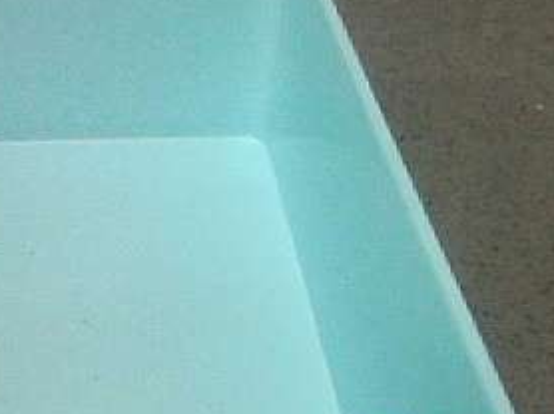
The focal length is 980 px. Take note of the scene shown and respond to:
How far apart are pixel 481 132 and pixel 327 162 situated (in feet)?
0.576

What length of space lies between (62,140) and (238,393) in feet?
0.530

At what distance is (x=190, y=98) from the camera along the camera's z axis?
0.444 metres

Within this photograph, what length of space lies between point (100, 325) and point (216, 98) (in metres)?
0.126

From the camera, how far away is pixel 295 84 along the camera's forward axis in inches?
15.33

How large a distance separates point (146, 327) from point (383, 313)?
0.367 feet

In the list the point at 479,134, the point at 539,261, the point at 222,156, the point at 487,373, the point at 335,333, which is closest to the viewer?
the point at 487,373

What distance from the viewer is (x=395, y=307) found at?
0.274 metres

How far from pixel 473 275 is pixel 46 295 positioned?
0.552ft

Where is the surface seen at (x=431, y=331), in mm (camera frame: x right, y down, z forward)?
(39, 32, 246)

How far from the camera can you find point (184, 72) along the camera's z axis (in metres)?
0.435

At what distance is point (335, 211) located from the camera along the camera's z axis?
0.337 m

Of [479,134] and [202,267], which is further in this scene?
[479,134]

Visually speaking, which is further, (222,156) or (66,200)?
(222,156)

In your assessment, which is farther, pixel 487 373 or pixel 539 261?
pixel 539 261

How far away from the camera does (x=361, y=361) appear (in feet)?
1.011

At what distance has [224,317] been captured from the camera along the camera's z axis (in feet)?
1.216

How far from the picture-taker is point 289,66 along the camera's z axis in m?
0.400

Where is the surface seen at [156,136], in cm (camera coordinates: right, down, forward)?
(-5.3, -3.1, 45.4)

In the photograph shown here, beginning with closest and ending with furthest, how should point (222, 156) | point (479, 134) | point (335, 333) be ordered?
point (335, 333)
point (222, 156)
point (479, 134)

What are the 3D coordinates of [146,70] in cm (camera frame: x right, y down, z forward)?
(-5.4, -5.7, 43.3)

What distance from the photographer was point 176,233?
1.334ft

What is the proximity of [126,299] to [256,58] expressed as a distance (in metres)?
0.124
